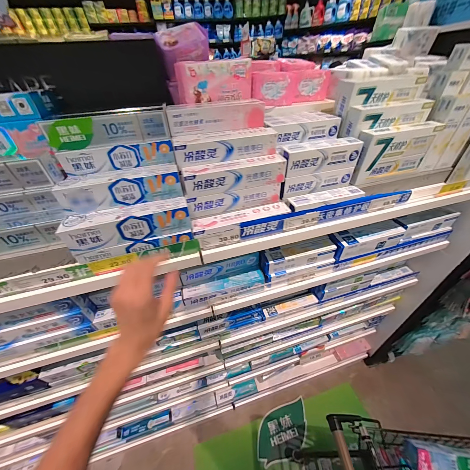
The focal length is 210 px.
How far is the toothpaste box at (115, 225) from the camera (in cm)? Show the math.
Opposite edges: (56, 234), (189, 212)
True size ≈ 27.3 cm
Size in the image = √((189 - 56)² + (234 - 212)²) = 135 px
Distance from the camera = focal length · true size / size in the image = 210 · 27.3 / 135 = 42.5 cm
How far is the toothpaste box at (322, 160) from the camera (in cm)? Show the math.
Opposite edges: (282, 155), (362, 147)
True size ≈ 19.4 cm
Size in the image = √((362 - 282)² + (155 - 147)²) = 80 px
Distance from the camera = focal length · true size / size in the image = 210 · 19.4 / 80 = 50.9 cm
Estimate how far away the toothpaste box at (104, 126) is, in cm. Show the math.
Opposite edges: (44, 136), (167, 120)
True size ≈ 25.1 cm
Size in the image = √((167 - 44)² + (136 - 120)²) = 124 px
Distance from the camera = focal length · true size / size in the image = 210 · 25.1 / 124 = 42.5 cm
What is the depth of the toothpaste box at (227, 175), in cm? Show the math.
Opposite edges: (183, 183), (285, 168)
True size ≈ 23.6 cm
Size in the image = √((285 - 183)² + (183 - 168)²) = 103 px
Distance from the camera = focal length · true size / size in the image = 210 · 23.6 / 103 = 48.1 cm
